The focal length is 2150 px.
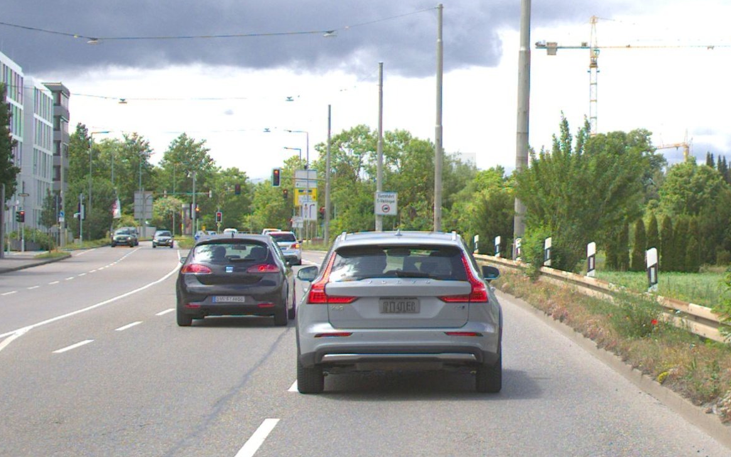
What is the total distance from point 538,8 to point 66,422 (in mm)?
36068

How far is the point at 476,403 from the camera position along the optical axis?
60.9ft

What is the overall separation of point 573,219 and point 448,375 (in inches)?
958

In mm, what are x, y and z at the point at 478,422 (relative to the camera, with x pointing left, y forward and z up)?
(-892, 17008, -1528)

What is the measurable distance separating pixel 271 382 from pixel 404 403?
277 centimetres

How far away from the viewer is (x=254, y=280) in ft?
108

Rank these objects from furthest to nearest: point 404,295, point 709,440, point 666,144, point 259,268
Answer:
1. point 666,144
2. point 259,268
3. point 404,295
4. point 709,440

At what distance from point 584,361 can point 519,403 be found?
20.7 ft

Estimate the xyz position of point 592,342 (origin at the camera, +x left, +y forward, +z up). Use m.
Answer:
(-2.97, 28.05, -1.48)

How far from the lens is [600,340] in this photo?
27.0m

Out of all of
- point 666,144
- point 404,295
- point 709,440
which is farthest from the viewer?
point 666,144

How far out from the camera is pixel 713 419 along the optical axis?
16.2 m

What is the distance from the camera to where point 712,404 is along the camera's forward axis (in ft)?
54.2

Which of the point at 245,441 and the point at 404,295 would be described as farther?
the point at 404,295

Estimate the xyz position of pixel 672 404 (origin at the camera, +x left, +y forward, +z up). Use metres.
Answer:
(-2.65, 18.52, -1.51)

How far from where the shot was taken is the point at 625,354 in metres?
23.9

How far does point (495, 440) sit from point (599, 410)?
283 centimetres

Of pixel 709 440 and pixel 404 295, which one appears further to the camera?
pixel 404 295

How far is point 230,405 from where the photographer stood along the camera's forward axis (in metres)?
18.5

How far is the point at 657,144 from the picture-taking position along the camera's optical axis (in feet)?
143

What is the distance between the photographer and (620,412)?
17.8 m

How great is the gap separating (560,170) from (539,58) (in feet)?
31.7
